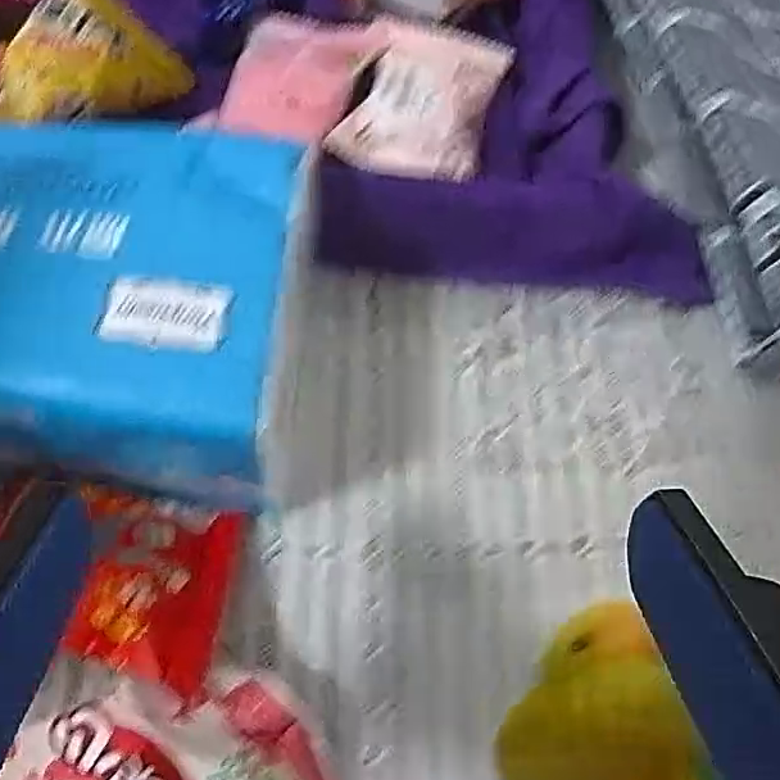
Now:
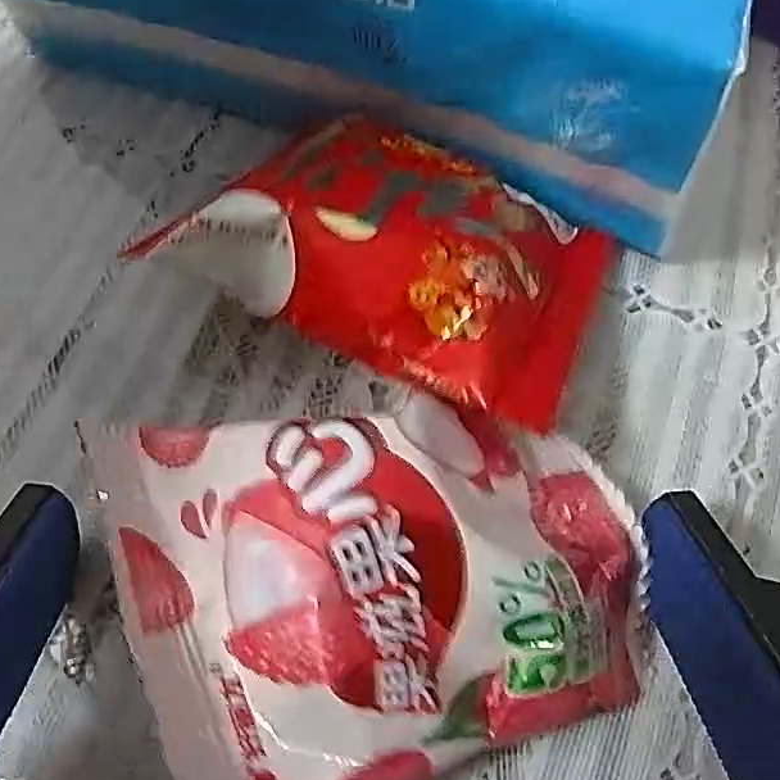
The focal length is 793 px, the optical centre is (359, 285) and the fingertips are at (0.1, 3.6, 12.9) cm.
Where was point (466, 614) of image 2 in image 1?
out of view
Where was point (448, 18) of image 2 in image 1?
[67, 424]
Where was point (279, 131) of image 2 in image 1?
out of view
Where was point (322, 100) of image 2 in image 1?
[12, 463]
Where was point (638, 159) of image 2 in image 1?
[228, 475]
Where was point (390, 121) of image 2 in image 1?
[62, 471]
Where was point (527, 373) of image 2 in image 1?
[184, 645]
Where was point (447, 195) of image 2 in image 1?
[108, 534]
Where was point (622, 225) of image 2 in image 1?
[245, 504]
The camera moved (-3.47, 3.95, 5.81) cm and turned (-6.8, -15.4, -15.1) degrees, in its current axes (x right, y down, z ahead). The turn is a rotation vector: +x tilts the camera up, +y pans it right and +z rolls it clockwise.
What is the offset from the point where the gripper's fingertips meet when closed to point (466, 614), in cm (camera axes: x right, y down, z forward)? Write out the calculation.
Same point in image 1: out of view, so can't triangulate
Estimated depth ≈ 9.3 cm
Right of the camera ≈ 1.3 cm
Down from the camera ≈ 4.1 cm
Offset = (right, down, depth) - fingertips = (1.3, 4.1, 9.3) - (0.1, 3.6, 12.9) = (1.2, 0.5, -3.6) cm
Between the fingers? maybe
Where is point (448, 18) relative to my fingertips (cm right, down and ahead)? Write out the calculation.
Same point in image 1: (67, 424)
Lens distortion: noticeable, but triangulation still works here
Without the rotation = (67, 424) rotated by (6.8, 15.4, 15.1) degrees = (280, 275)
Shift in y = 275 - 18 = 257 px
Pixels from centre = 275 - 285 = -10 px
Depth = (focal length × move down - pixels from centre × move ahead) / shift = (793 × 3.95 - (-10) × 5.81) / 257 = (3132.35 - (-58.1)) / 257 = 3190.45 / 257 = 12.4 cm
Right of the camera ≈ 1.5 cm
Down from the camera ≈ -4.4 cm
Offset = (right, down, depth) - fingertips = (1.5, -4.4, 12.4) - (0.1, 3.6, 12.9) = (1.4, -8.0, -0.5) cm
Between the fingers? no
